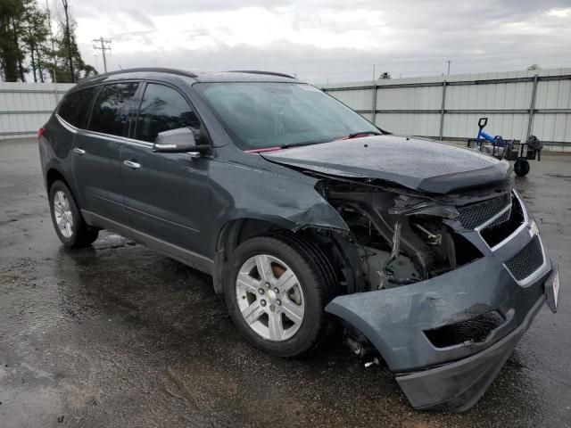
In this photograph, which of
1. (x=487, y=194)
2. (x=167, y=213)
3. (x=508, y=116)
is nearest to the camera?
(x=487, y=194)

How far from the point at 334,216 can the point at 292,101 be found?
5.64 feet

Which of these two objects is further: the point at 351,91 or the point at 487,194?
the point at 351,91

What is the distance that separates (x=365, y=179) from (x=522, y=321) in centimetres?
110

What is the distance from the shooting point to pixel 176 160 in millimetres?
3537

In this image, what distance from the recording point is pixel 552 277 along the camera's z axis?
2.85 m

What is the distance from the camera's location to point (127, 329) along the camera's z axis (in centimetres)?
349

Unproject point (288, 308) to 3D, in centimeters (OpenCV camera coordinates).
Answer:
(2, 58, 289)

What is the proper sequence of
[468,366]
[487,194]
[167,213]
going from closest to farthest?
1. [468,366]
2. [487,194]
3. [167,213]

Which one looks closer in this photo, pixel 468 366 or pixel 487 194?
pixel 468 366

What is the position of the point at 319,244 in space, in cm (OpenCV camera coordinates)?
(21, 19, 288)

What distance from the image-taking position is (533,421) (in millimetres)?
2438

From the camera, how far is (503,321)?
237 cm

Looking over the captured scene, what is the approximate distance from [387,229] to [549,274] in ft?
3.44

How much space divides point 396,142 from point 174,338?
2.11m

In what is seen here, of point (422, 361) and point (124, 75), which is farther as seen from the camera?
point (124, 75)

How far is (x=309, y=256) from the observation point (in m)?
2.73

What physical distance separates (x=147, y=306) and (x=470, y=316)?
8.57ft

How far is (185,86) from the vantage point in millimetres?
3637

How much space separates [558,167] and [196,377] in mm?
12206

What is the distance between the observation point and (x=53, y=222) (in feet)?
18.3

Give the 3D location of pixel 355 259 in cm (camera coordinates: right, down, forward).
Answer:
(41, 27, 278)

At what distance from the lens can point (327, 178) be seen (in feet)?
8.87
